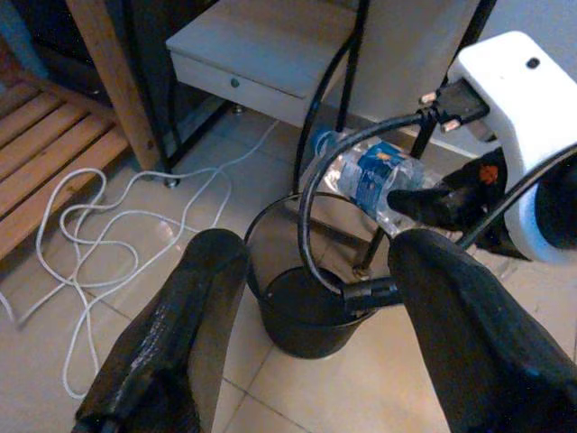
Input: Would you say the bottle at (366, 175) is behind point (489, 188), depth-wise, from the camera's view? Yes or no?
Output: Yes.
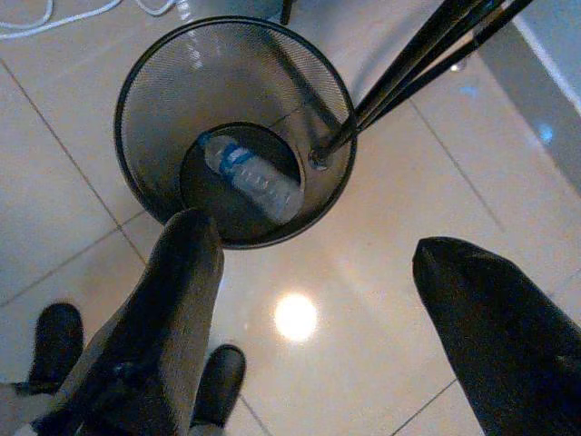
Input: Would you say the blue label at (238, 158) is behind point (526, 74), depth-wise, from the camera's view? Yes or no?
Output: No.
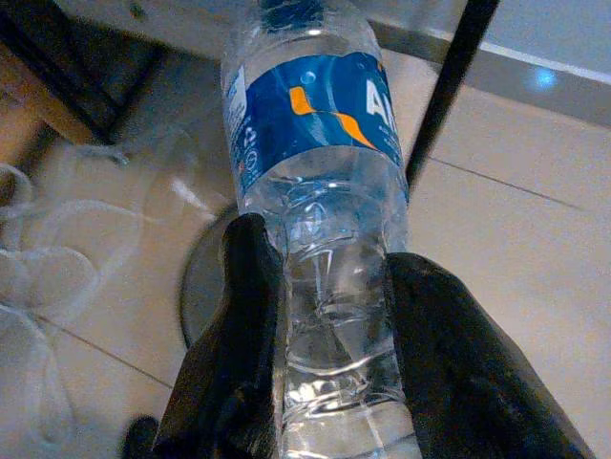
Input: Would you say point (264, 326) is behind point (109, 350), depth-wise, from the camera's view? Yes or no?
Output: No.
